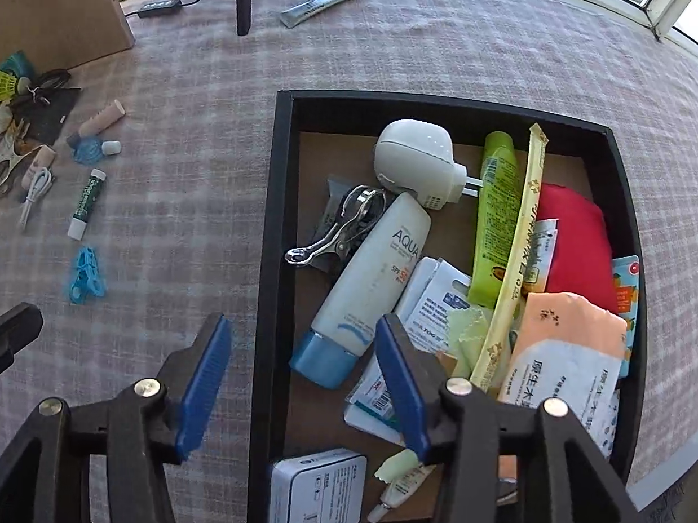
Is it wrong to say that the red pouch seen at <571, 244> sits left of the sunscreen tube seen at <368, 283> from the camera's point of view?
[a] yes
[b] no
a
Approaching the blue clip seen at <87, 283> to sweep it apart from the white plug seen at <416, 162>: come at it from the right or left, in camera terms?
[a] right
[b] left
a
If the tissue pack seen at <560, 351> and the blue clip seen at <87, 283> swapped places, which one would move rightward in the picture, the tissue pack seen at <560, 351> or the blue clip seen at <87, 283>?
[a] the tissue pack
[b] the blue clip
b
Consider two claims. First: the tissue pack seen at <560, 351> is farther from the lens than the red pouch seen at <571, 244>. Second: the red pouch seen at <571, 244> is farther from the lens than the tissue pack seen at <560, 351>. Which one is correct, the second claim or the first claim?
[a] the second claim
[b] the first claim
a
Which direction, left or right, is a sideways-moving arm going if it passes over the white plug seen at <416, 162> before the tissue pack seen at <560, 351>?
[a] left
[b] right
b
